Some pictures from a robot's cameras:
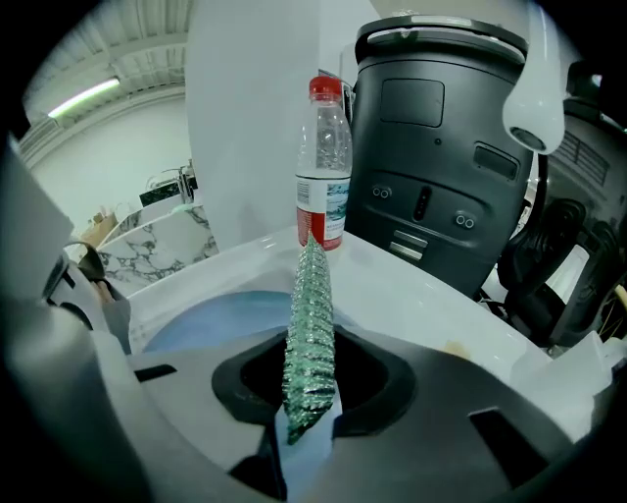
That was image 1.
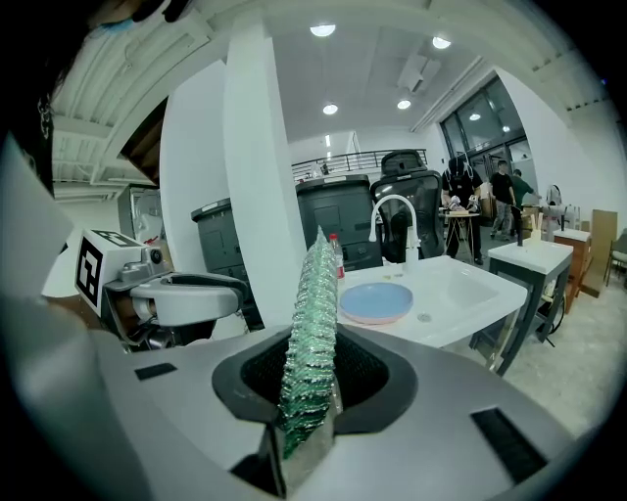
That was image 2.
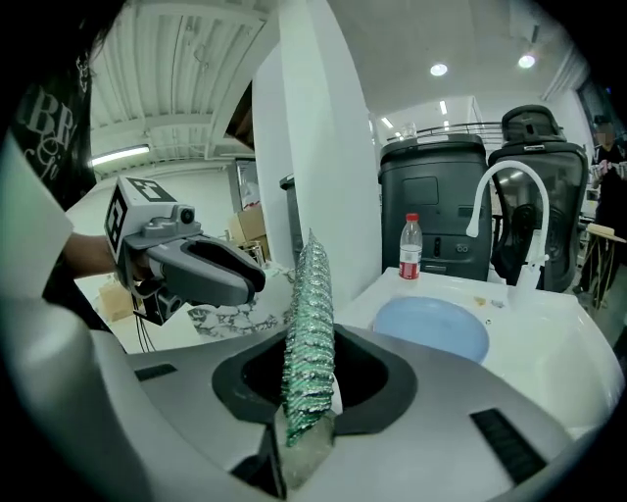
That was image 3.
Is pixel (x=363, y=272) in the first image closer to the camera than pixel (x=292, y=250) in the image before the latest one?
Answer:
yes
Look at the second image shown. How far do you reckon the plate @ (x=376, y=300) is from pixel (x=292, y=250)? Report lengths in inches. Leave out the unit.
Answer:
14.0
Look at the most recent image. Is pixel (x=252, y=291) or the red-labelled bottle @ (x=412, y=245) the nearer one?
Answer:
pixel (x=252, y=291)
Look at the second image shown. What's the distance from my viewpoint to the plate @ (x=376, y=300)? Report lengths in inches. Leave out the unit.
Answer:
19.8
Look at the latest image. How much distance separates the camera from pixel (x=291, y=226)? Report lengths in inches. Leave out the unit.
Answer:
46.0
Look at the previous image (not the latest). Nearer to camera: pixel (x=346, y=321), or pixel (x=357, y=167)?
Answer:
pixel (x=346, y=321)
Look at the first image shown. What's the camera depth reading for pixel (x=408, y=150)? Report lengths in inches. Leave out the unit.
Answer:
11.5
